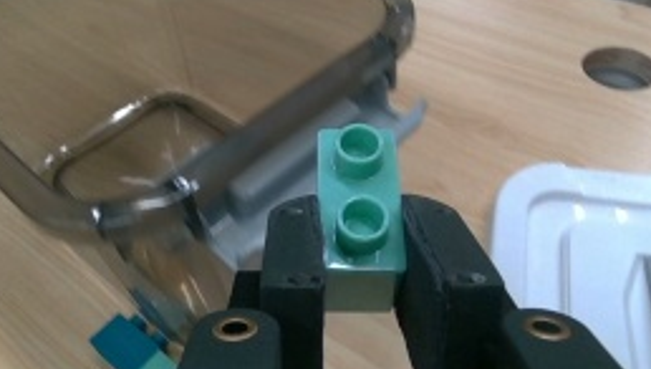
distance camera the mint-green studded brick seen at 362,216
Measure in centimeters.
About 10.0 centimeters.
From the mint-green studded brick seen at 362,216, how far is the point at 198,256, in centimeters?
About 10.9 centimeters.
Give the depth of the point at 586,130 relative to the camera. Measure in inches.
About 13.6 inches.
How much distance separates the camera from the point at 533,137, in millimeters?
About 343 millimeters.
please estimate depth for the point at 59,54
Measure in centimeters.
About 34.6 centimeters.
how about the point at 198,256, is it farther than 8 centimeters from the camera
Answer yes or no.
Yes.
